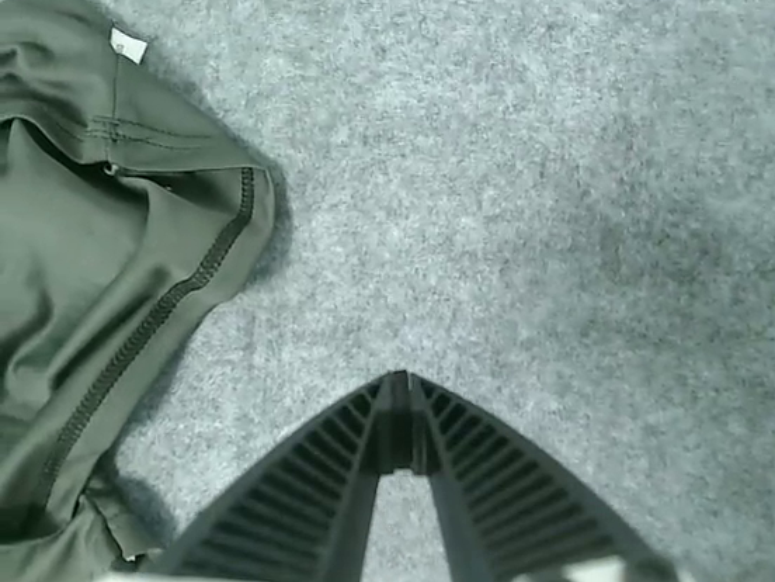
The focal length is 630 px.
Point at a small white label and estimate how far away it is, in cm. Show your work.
Location: (129, 47)
Opposite edges: (111, 38), (144, 54)
Apparent size = sqrt((144 - 111)^2 + (54 - 38)^2) = 37 px
Actual size ≈ 1.5 cm
Depth = focal length * actual size / apparent size = 630 * 1.5 / 37 = 25.5 cm
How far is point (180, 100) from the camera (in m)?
0.262
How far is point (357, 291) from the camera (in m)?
0.255
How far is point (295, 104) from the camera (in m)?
0.267
